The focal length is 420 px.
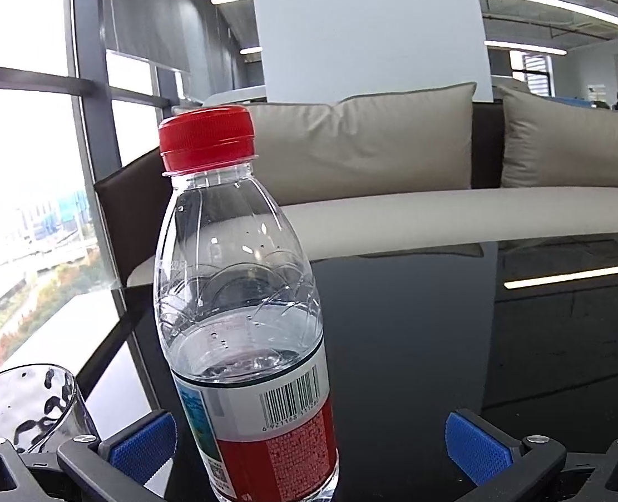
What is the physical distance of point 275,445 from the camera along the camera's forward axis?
0.497 ft

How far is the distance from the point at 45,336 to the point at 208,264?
44.9 centimetres

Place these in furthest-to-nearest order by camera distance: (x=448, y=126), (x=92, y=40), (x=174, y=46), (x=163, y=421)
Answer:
1. (x=174, y=46)
2. (x=92, y=40)
3. (x=448, y=126)
4. (x=163, y=421)

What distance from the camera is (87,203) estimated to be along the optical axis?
200.6cm

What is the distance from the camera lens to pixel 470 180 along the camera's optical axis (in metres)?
1.483

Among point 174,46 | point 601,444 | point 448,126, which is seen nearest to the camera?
point 601,444

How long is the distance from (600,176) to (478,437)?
171.0 centimetres

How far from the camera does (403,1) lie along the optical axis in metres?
1.512

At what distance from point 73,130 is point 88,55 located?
464 millimetres

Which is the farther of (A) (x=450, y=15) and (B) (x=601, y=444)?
(A) (x=450, y=15)

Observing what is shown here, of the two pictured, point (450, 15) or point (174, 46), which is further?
point (174, 46)

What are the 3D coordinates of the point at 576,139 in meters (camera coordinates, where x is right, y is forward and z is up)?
(1.009, 1.316, 0.471)

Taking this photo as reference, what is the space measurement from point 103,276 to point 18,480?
2270 mm

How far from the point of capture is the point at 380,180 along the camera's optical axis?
4.468 feet

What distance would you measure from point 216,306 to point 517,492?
0.111m

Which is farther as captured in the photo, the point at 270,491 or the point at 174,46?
the point at 174,46

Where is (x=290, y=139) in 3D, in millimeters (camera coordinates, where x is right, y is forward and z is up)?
(-61, 1309, 363)

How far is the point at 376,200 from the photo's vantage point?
1263 millimetres

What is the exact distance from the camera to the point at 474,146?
58.47 inches

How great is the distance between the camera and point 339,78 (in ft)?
5.252

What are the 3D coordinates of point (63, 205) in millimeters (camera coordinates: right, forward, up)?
(-1174, 1739, 261)

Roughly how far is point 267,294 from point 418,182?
1.325 m

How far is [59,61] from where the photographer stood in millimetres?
1736
